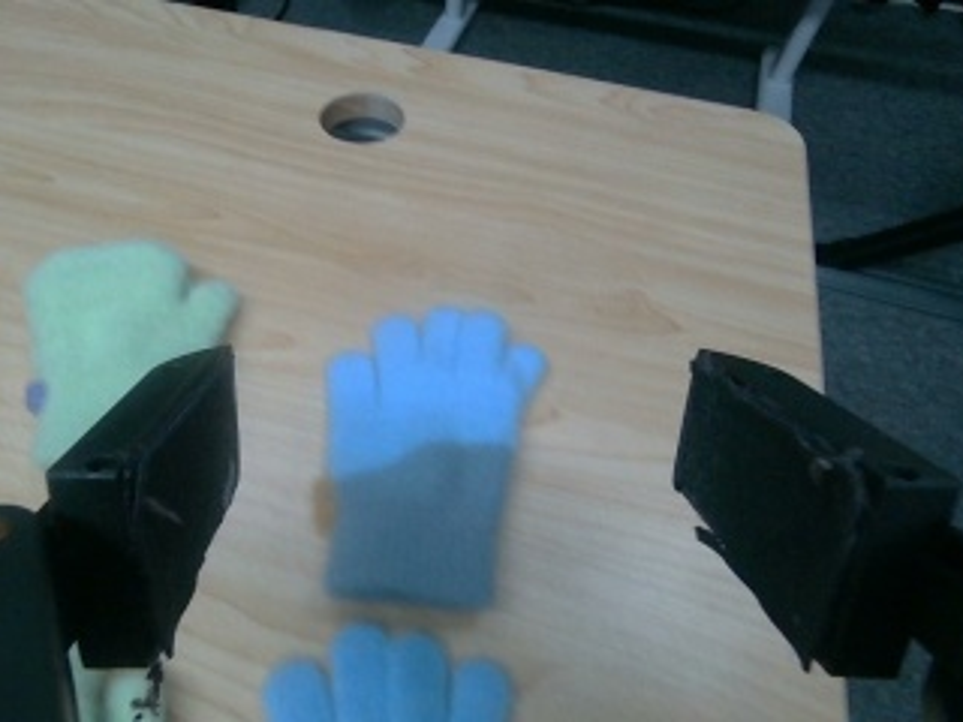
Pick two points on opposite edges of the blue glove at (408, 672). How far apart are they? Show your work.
True size ≈ 7.3 cm
Endpoints: (272, 672), (504, 672)
Size in the image = 504 − 272 = 232 px
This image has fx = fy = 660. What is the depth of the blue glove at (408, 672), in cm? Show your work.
Distance from the camera = focal length × true size / size in the image = 660 × 7.3 / 232 = 20.8 cm
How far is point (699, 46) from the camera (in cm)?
154.1
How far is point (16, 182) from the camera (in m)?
0.348
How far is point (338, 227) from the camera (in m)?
0.331
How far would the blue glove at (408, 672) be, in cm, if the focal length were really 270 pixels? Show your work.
Distance from the camera = focal length × true size / size in the image = 270 × 7.3 / 232 = 8.5 cm
